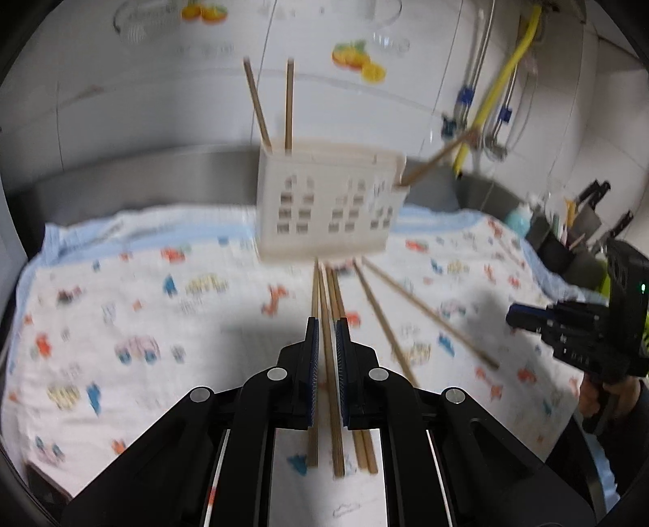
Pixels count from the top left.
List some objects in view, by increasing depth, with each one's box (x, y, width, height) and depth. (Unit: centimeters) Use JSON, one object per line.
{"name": "wooden chopstick", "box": [307, 259, 12, 208], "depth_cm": 15.2}
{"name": "wooden chopstick", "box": [325, 266, 43, 204], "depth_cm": 15.3}
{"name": "wooden chopstick", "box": [318, 267, 27, 211], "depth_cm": 15.5}
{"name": "wooden chopstick", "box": [332, 271, 46, 203], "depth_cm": 16.2}
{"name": "wooden chopstick", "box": [395, 129, 84, 58], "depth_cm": 21.5}
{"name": "wooden chopstick", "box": [353, 259, 67, 129], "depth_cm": 23.4}
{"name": "white plastic basket", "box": [256, 141, 153, 119], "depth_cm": 26.6}
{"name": "wooden chopstick", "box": [362, 257, 138, 112], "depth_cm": 32.1}
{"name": "clear plastic bottle", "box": [505, 203, 28, 35], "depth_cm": 47.2}

